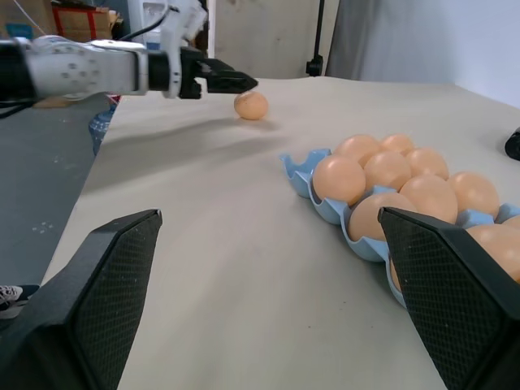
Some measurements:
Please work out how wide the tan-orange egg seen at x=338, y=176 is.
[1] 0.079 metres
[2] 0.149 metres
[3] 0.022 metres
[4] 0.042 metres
[4] 0.042 metres
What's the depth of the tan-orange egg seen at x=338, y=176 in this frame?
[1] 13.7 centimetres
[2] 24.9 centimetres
[2] 24.9 centimetres
